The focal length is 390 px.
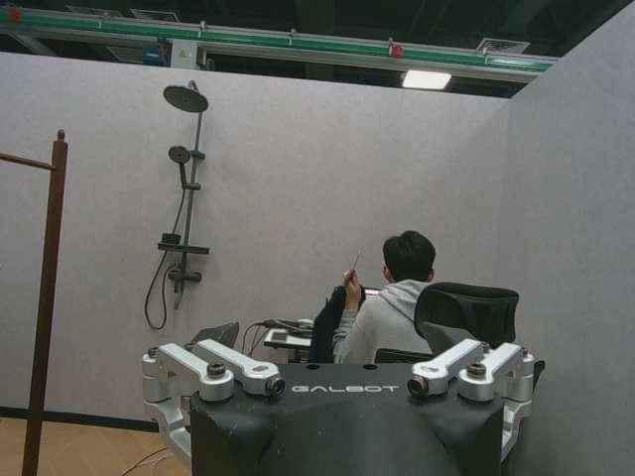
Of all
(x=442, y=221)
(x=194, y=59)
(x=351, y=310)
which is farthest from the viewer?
(x=194, y=59)

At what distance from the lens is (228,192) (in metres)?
2.322

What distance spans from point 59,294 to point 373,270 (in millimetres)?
1891

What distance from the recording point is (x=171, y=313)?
7.593 feet

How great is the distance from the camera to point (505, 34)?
460.3 cm

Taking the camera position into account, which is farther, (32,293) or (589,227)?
(32,293)

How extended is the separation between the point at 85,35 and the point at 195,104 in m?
3.198

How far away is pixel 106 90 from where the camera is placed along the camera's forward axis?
2.346 metres

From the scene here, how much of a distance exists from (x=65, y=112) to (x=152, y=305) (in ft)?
4.241

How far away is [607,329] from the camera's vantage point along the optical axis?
55.33 inches

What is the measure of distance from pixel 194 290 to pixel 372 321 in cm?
136.8

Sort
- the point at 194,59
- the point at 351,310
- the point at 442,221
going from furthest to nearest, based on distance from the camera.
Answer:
the point at 194,59 → the point at 442,221 → the point at 351,310

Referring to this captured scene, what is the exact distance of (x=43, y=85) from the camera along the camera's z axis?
92.83 inches

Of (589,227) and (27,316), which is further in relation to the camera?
(27,316)

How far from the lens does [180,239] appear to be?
2.260 meters

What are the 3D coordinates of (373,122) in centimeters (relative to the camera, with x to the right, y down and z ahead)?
(35.1, -70.9, 231.5)

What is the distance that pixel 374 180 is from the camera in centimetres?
230.9

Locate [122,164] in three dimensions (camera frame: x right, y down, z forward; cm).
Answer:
(-115.5, -46.8, 233.6)

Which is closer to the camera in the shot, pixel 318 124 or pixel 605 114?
pixel 605 114

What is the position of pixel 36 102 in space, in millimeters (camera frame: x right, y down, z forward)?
(-1698, -851, 2357)

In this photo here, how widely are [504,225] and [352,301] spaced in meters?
1.226

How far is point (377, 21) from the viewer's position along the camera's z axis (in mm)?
4861

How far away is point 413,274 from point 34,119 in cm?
243.1
